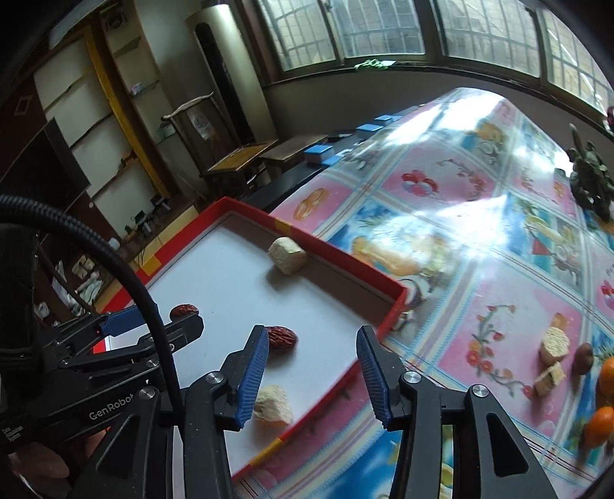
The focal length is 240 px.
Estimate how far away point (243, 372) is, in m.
0.080
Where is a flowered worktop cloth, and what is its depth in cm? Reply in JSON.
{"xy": [457, 200], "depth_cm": 23.3}
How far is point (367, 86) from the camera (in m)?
1.030
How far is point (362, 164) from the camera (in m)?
0.277
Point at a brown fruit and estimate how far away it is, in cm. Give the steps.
Pixel: (282, 338)
Opposite edges: (282, 326), (282, 350)
Apparent size = 350 − 326 = 24 px
Physical size ≈ 1.7 cm
Distance = focal length × physical size ÷ apparent size = 240 × 1.7 ÷ 24 = 17.0 cm
